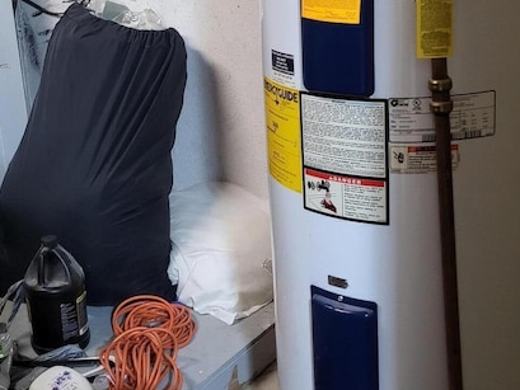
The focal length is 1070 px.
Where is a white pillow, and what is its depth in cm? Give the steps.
Position in the image: (220, 250)
Endpoints: (209, 183), (233, 322)
Apparent size = sqrt((233 - 209)^2 + (322 - 183)^2) = 141 px
Physical size: about 35.8 cm
Depth = focal length * physical size / apparent size = 1070 * 35.8 / 141 = 271.7 cm
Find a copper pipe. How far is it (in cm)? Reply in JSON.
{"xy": [448, 253], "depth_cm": 188.4}
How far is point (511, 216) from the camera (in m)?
1.92
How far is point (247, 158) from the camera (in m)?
2.89
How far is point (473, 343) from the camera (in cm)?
193.7
